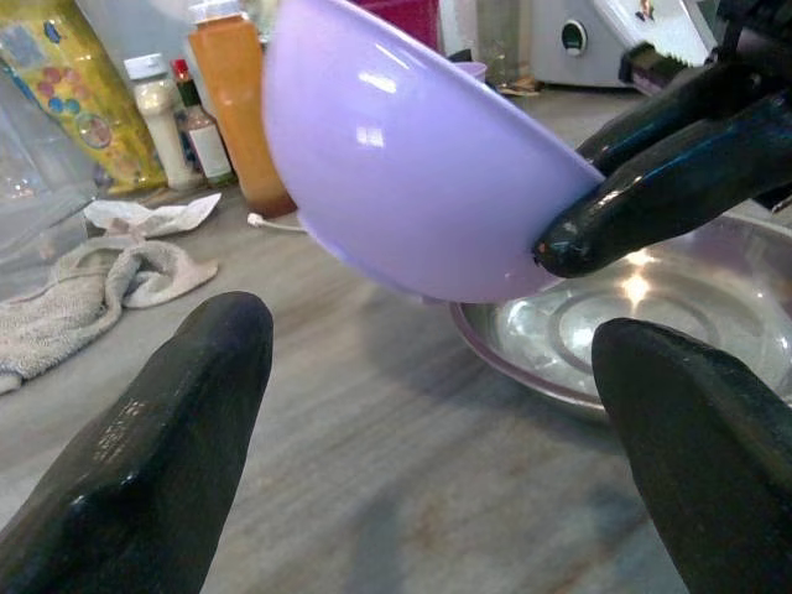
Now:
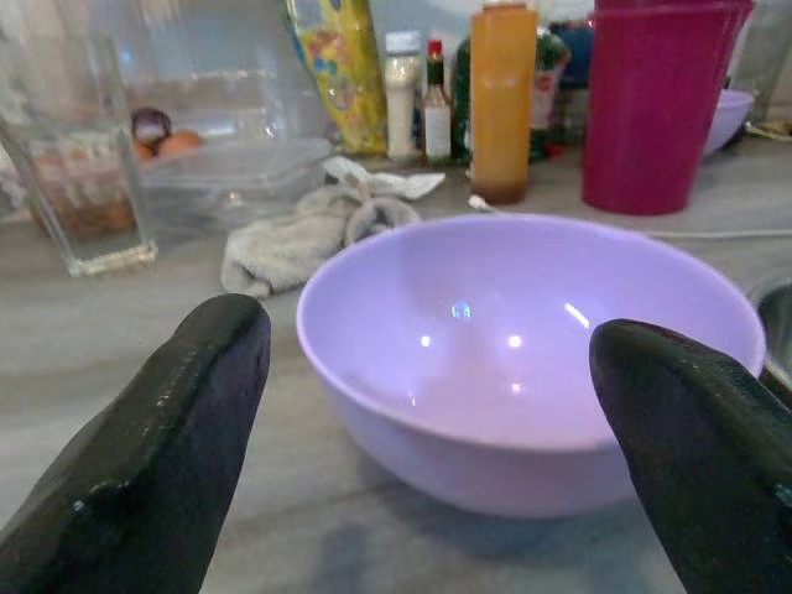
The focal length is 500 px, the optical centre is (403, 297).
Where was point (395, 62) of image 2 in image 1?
[144, 88]
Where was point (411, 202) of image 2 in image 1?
[187, 234]
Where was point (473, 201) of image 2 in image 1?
[251, 218]
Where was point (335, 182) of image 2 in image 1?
[102, 232]
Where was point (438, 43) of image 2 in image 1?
[182, 62]
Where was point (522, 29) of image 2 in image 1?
[241, 41]
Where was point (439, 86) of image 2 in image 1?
[198, 105]
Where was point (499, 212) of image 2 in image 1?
[276, 225]
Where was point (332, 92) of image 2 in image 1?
[83, 131]
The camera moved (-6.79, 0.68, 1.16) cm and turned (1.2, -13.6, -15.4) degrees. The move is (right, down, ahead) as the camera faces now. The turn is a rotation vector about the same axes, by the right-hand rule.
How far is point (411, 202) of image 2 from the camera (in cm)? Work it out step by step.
Same point in image 1: (187, 234)
Lens distortion: small
Without the rotation = (187, 234) rotated by (-1.2, 13.6, 15.4) degrees = (337, 212)
Parallax in x = 337 - 411 = -74 px
Pixels from centre = 337 - 403 = -66 px
Depth = (focal length * move right - pixels from centre * move ahead) / parallax = (500 * (-6.79) - (-66) * 1.16) / (-74) = (-3395 - (-76.56)) / (-74) = -3318.44 / (-74) = 44.8 cm
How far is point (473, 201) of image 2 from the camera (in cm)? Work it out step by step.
Same point in image 1: (251, 218)
Lens distortion: small
Without the rotation = (251, 218) rotated by (-1.2, 13.6, 15.4) degrees = (397, 211)
Parallax in x = 397 - 473 = -76 px
Pixels from centre = 397 - 403 = -6 px
Depth = (focal length * move right - pixels from centre * move ahead) / parallax = (500 * (-6.79) - (-6) * 1.16) / (-76) = (-3395 - (-6.96)) / (-76) = -3388.04 / (-76) = 44.6 cm
